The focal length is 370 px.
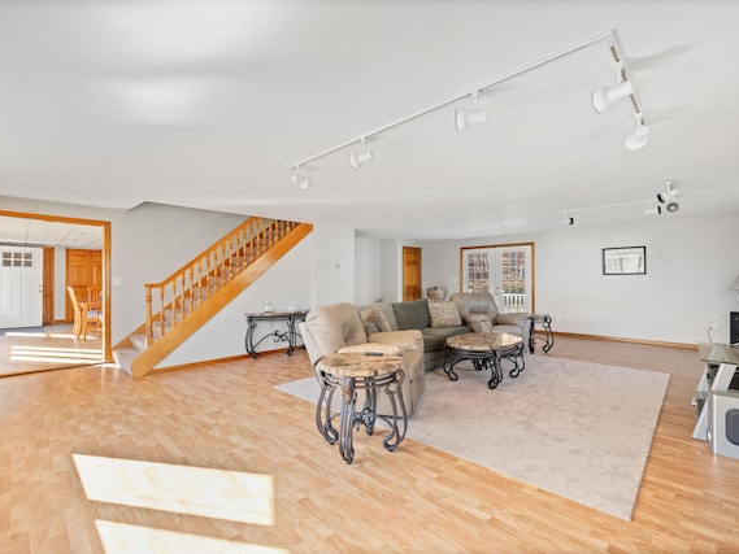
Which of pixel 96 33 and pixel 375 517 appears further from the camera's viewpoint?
pixel 375 517

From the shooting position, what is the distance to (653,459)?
2.43 m

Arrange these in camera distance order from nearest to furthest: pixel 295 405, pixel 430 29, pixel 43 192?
pixel 430 29
pixel 295 405
pixel 43 192

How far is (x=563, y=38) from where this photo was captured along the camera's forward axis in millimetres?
1536

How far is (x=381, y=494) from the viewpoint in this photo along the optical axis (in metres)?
2.08

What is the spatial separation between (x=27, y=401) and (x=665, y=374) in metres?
7.19

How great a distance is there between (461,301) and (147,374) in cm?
451

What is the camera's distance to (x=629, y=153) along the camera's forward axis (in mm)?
2990

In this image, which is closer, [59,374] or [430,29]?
[430,29]

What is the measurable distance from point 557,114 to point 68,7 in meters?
2.46

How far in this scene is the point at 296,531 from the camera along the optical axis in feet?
5.94

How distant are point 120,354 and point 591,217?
7.61 metres

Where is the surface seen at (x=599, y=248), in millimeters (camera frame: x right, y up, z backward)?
(4565, 563, -7170)

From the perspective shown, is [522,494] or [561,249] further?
[561,249]

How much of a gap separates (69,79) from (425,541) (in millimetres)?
2864

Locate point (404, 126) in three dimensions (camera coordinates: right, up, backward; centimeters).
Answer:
(24, 102, -250)

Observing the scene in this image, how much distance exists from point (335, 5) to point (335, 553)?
7.41ft

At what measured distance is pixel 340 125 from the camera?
2.47 metres

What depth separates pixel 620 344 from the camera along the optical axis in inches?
260

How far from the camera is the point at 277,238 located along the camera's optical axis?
6698 mm

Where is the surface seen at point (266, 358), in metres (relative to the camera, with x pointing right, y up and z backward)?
(-1.60, -1.28, -5.84)

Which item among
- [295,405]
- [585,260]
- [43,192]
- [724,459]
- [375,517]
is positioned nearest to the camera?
[375,517]

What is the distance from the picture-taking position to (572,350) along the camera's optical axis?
19.9 feet
